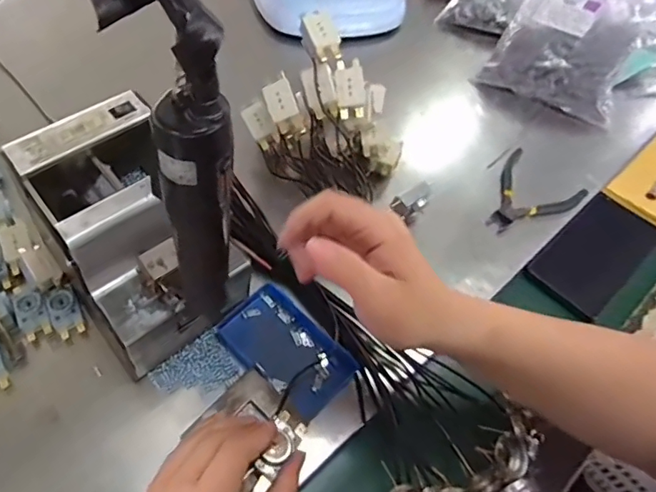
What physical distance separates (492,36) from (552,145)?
19.9cm

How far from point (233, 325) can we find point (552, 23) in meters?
0.573

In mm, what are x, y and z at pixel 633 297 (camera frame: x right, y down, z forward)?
(310, 51, 592)

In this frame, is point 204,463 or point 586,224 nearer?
point 204,463

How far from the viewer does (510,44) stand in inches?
28.56

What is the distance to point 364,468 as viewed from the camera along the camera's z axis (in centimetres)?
44.4

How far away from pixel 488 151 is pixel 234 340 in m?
0.614

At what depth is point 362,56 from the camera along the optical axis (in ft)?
2.842

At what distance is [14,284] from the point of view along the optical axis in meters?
0.442

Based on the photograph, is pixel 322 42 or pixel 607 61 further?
pixel 607 61

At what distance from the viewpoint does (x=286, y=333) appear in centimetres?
47.3

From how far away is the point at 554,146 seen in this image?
0.746 m

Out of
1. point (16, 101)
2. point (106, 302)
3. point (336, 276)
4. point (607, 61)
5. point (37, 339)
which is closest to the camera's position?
point (336, 276)

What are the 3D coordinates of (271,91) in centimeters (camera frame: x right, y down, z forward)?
(-5.8, -15.2, 48.2)

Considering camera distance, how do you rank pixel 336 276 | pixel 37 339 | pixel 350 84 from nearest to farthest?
pixel 336 276 → pixel 37 339 → pixel 350 84

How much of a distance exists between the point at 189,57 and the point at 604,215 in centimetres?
80.6

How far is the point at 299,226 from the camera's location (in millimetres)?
322

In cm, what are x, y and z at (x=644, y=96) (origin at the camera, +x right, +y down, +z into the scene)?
(43.3, -21.4, 77.8)

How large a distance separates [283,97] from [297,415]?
28.9 cm

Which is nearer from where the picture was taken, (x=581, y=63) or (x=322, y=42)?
(x=322, y=42)

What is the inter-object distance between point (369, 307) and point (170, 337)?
18.3 centimetres

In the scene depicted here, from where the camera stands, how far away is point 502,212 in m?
0.601

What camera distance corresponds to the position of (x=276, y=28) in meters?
0.718
